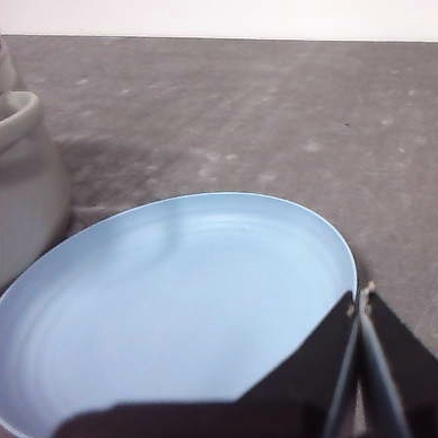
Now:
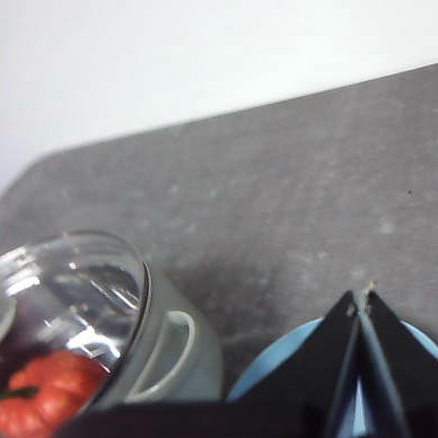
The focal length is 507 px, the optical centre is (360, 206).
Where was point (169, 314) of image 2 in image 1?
[10, 92]
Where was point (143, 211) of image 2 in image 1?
[37, 92]
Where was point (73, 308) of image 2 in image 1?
out of view
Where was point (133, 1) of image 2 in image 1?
out of view
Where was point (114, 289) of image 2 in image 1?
out of view
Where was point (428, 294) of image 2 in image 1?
[342, 205]
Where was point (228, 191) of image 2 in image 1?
[144, 92]
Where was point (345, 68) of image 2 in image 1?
[310, 22]
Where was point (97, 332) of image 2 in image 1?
out of view
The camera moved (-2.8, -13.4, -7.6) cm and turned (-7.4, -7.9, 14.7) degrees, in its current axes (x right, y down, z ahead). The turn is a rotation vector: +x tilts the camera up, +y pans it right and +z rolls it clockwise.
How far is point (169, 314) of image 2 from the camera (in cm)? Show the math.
In image 1: (10, 92)
Lens distortion: small
Corrected for the turn = (10, 92) rotated by (7.4, 7.9, -14.7) degrees = (73, 114)
Shift in y = 114 - 314 = -200 px
Pixels from centre = 114 - 206 = -92 px
Depth = (focal length · move down - pixels from centre · move ahead) / shift = (507 · (-13.4) - (-92) · (-7.6)) / (-200) = (-6793.8 - 699.2) / (-200) = -7493 / (-200) = 37.5 cm
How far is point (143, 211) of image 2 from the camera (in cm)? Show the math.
In image 1: (37, 92)
Lens distortion: small
Corrected for the turn = (37, 92) rotated by (7.4, 7.9, -14.7) degrees = (96, 107)
Shift in y = 107 - 211 = -104 px
Pixels from centre = 107 - 206 = -99 px
Depth = (focal length · move down - pixels from centre · move ahead) / shift = (507 · (-13.4) - (-99) · (-7.6)) / (-104) = (-6793.8 - 752.4) / (-104) = -7546.2 / (-104) = 72.6 cm
